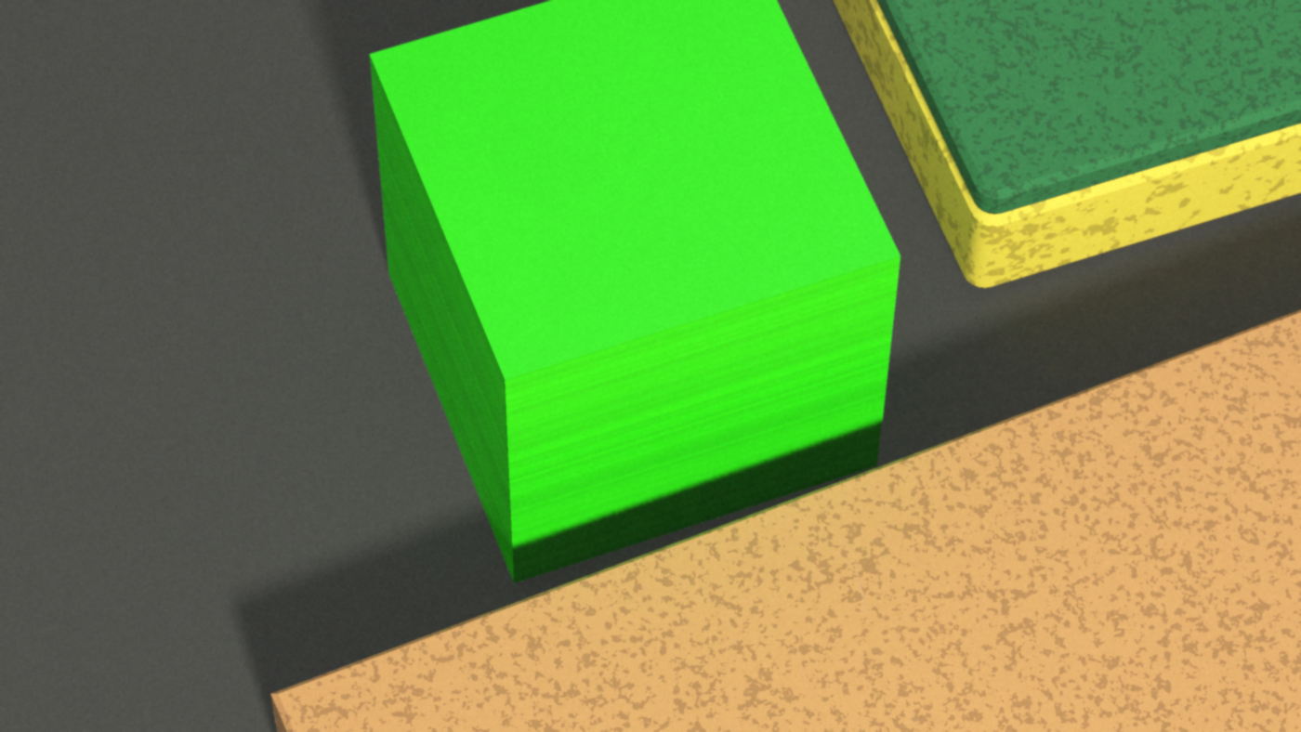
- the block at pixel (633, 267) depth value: 538 millimetres
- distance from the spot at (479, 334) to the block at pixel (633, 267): 22 millimetres
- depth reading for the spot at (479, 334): 538 millimetres
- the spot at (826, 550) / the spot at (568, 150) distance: 65 millimetres
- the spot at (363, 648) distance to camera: 571 millimetres
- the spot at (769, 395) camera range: 558 millimetres
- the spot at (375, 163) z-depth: 614 millimetres
